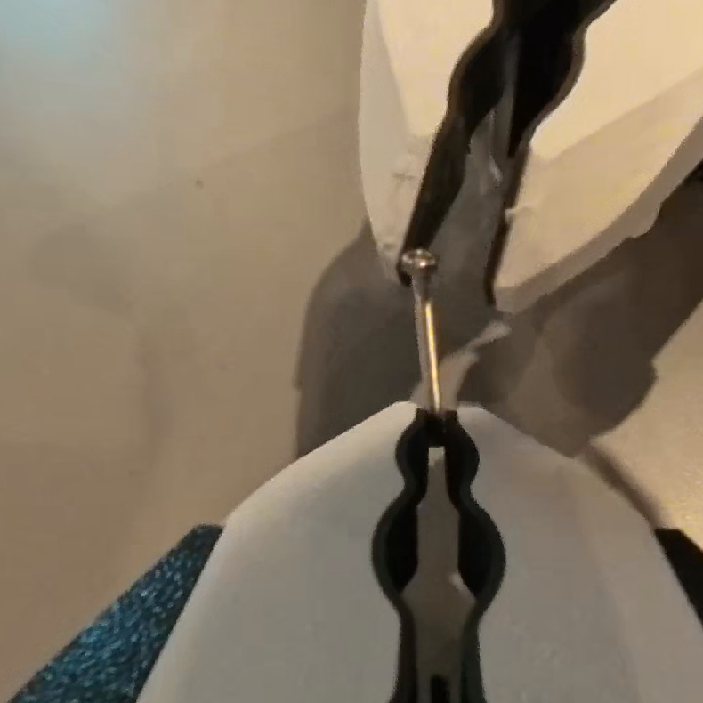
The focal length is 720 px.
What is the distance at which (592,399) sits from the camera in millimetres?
185

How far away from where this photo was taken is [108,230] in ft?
0.814

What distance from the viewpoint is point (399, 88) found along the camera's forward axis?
0.401ft

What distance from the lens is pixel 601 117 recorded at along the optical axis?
0.351 feet

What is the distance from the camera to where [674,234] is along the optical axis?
0.715 feet

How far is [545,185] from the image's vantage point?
0.349ft
